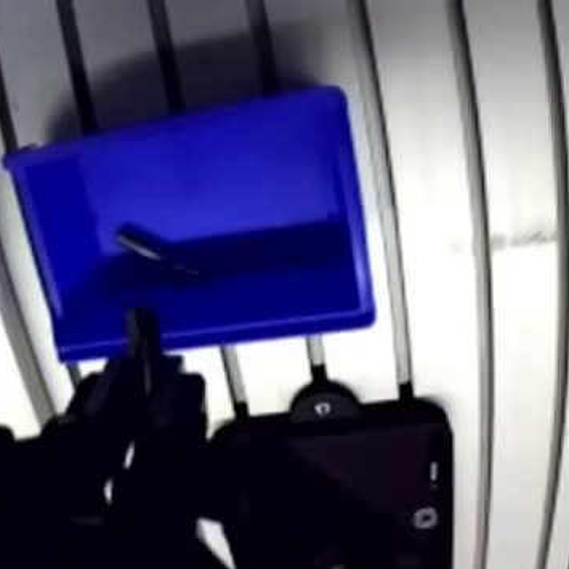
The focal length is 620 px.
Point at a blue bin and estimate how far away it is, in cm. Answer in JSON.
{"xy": [226, 178], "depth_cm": 31.4}
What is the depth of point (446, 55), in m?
0.280
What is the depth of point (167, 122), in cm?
23.9
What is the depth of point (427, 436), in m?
0.363
